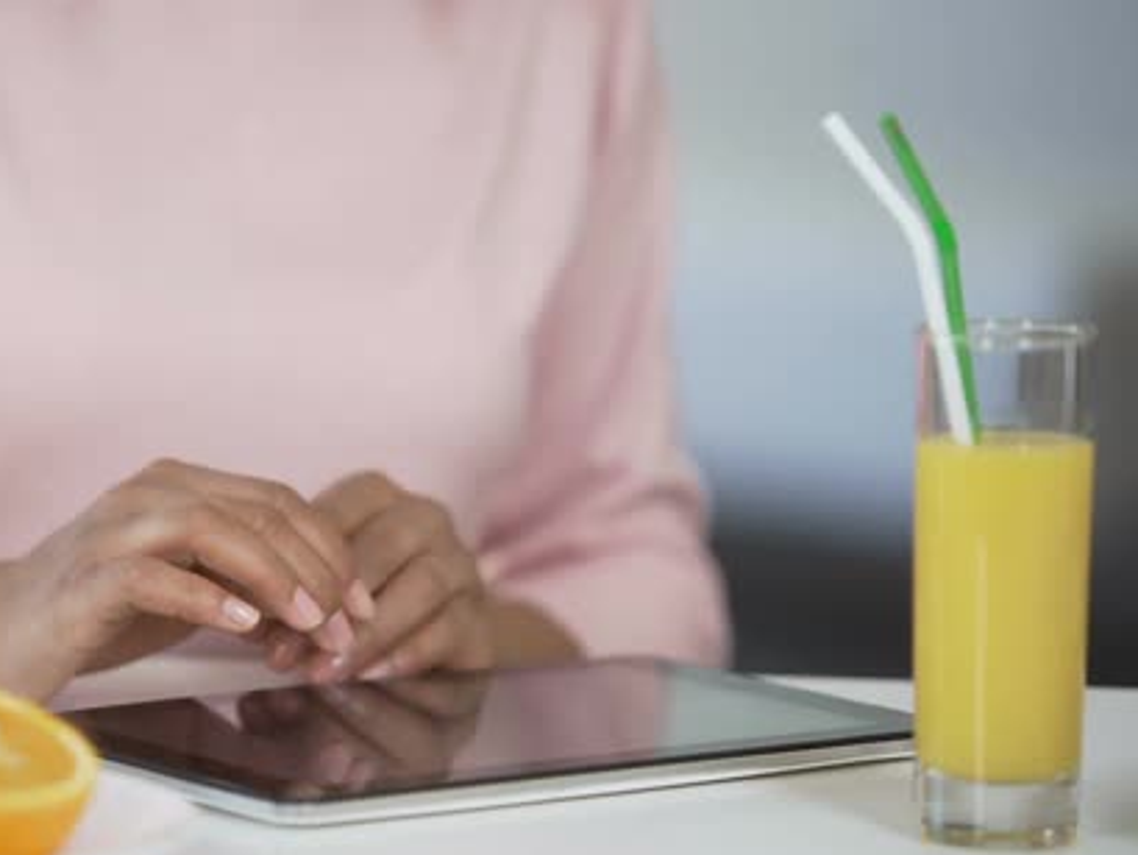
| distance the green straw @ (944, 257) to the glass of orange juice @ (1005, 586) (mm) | 95 |
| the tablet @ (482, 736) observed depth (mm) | 1254 |
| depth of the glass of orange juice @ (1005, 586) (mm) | 1132 |
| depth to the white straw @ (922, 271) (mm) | 1127 |
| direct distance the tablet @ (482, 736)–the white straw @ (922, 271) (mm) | 224 |
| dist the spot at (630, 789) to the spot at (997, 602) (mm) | 134 |
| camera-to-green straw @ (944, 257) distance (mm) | 1131 |
